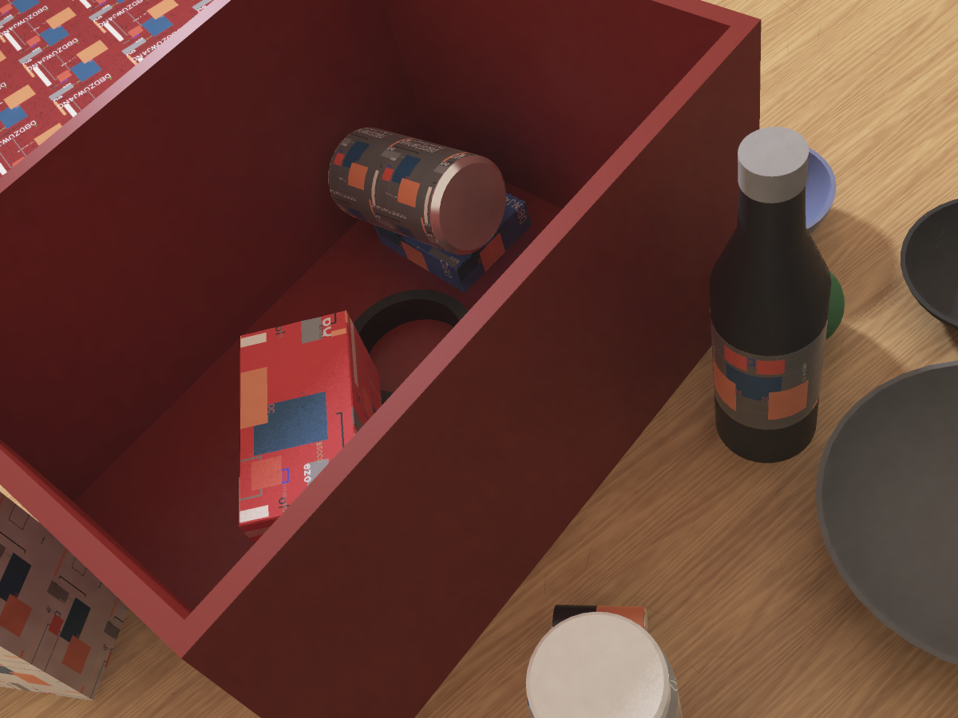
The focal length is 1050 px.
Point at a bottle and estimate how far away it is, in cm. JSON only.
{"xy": [769, 306], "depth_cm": 50.8}
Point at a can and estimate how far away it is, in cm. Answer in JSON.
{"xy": [418, 189], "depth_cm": 67.0}
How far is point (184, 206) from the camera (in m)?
0.671
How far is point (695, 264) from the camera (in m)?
0.599
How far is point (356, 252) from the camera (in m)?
0.789
